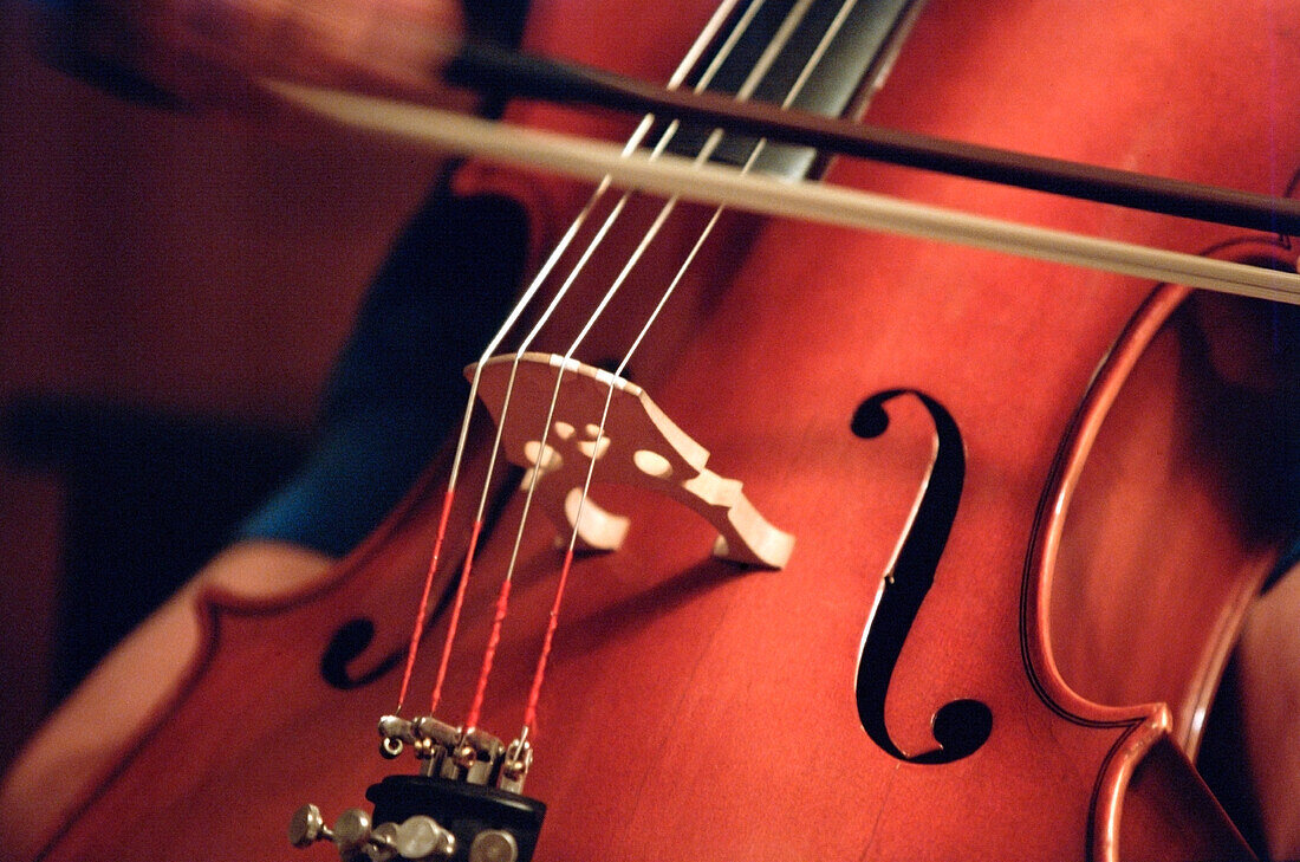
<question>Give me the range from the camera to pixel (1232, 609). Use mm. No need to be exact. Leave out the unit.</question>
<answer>512</answer>
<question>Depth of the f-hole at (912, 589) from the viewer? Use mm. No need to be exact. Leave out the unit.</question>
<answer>423</answer>
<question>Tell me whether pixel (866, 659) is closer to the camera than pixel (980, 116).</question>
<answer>Yes</answer>
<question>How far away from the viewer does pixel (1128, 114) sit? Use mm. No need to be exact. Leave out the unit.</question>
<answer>531</answer>
